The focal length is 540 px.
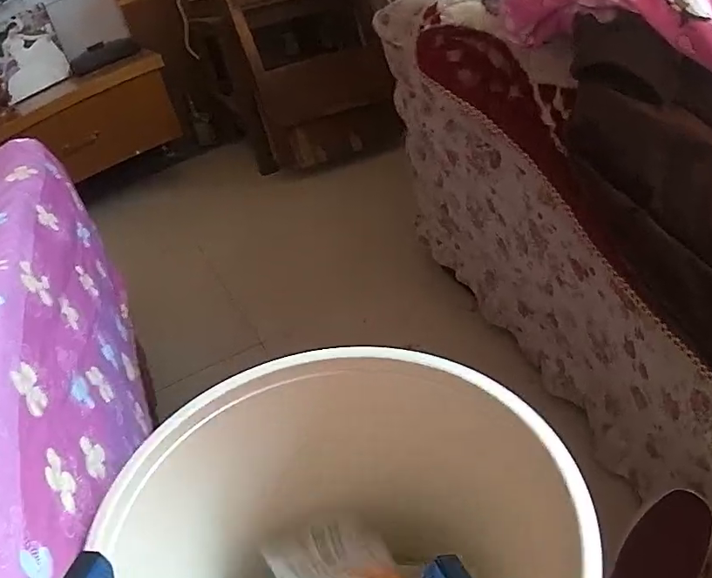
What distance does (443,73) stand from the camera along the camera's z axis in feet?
1.829

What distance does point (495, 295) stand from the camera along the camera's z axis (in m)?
0.786

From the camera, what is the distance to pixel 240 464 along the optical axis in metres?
0.334

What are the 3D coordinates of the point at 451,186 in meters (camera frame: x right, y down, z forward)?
(0.142, -0.153, 0.772)

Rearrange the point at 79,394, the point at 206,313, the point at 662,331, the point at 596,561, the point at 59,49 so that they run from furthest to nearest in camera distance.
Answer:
the point at 59,49 → the point at 206,313 → the point at 662,331 → the point at 79,394 → the point at 596,561

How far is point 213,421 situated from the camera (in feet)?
1.023

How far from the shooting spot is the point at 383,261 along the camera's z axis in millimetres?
1031

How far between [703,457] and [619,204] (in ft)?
0.774

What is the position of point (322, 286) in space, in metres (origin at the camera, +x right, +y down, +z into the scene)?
(-0.061, -0.004, 0.994)

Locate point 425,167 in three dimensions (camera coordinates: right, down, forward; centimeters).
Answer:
(11.3, -19.4, 83.3)

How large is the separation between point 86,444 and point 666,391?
0.496 metres

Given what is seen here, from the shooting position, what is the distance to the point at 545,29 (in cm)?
41.0

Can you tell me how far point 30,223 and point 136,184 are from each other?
1227 mm

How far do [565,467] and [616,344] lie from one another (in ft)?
1.018

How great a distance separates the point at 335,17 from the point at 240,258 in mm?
767

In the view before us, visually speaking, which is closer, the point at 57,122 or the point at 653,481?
the point at 653,481

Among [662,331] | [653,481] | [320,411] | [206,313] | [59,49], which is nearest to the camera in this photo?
[320,411]

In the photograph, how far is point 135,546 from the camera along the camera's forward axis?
0.263 meters

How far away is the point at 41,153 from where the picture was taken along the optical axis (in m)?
0.616

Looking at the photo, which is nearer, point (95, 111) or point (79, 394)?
point (79, 394)

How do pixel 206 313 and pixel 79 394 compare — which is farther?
pixel 206 313

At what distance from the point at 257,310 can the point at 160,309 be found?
21.4cm

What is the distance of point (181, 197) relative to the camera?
1432 millimetres
